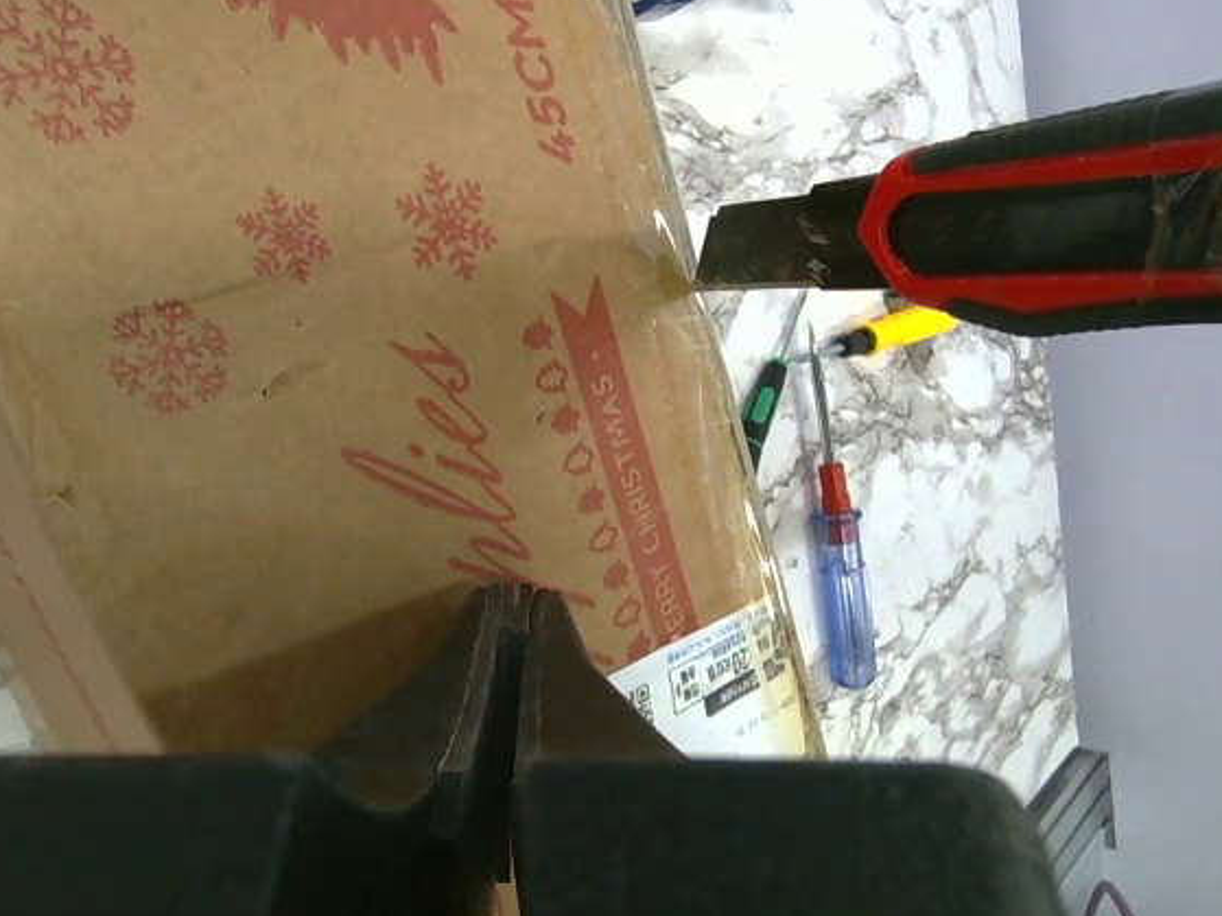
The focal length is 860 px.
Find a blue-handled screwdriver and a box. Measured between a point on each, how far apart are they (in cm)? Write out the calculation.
Blue-handled screwdriver: pixel (840, 538), depth ≈ 43.6 cm
Box: pixel (276, 315), depth ≈ 12.8 cm
Gap in the image plane ≈ 19.2 cm
Depth gap = 43.6 - 12.8 = 30.8 cm
Total distance = sqrt(gap in the image plane^2 + depth gap^2) = sqrt(19.2^2 + 30.8^2) = 36.3 cm
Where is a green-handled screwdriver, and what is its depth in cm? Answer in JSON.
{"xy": [766, 401], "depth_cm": 39.8}
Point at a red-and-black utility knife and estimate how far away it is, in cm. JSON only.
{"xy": [1102, 217], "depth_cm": 11.9}
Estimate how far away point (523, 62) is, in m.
0.16
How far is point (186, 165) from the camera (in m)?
0.12
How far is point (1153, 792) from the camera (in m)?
0.71
